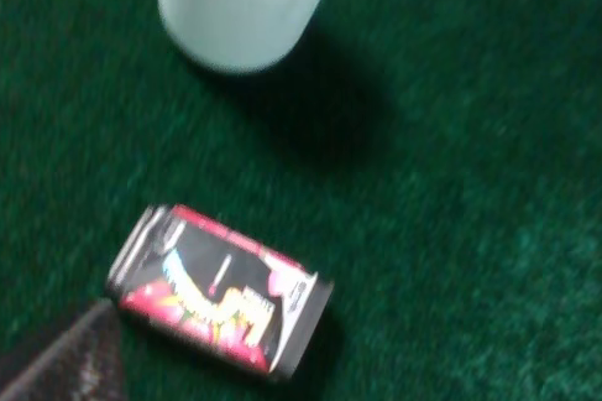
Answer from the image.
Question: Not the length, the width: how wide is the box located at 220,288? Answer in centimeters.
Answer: 4.4

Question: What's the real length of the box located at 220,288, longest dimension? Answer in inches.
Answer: 3.1

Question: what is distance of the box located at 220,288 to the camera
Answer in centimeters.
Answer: 28.2

